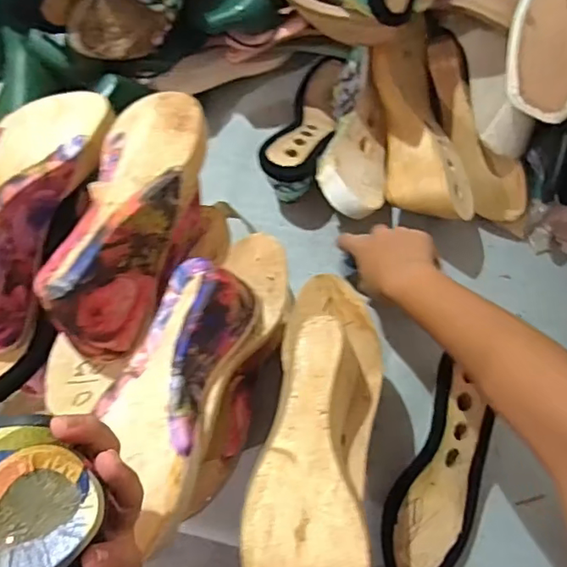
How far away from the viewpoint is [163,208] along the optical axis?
43.1 centimetres

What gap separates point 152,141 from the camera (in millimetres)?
448

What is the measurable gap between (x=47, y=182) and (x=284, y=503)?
0.31 m

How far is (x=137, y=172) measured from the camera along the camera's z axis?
0.43 m

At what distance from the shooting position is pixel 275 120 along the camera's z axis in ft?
2.37

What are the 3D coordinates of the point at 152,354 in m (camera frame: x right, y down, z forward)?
(-0.091, 0.052, 0.384)

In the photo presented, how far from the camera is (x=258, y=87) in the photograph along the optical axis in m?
0.75

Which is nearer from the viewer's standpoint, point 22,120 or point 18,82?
point 22,120

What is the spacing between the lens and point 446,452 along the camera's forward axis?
0.51 meters

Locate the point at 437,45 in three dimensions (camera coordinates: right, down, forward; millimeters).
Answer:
(176, -267, 631)

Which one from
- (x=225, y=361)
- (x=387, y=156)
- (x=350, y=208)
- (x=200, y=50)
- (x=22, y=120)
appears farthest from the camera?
(x=200, y=50)

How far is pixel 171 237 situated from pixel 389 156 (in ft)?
0.97

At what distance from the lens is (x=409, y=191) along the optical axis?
59.7cm

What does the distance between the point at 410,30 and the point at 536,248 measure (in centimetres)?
29.4

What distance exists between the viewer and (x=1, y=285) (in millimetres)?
429

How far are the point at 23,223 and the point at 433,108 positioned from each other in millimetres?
461

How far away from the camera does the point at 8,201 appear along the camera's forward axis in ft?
1.42

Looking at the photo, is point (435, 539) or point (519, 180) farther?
point (519, 180)

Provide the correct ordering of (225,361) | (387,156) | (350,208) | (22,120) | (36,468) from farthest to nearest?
(387,156) > (350,208) > (22,120) > (225,361) > (36,468)

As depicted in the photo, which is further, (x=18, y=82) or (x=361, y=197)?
(x=18, y=82)

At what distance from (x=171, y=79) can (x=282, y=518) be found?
551 mm

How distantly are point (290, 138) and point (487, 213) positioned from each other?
250mm

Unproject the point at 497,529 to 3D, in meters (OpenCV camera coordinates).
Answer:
(0.218, 0.252, 0.527)
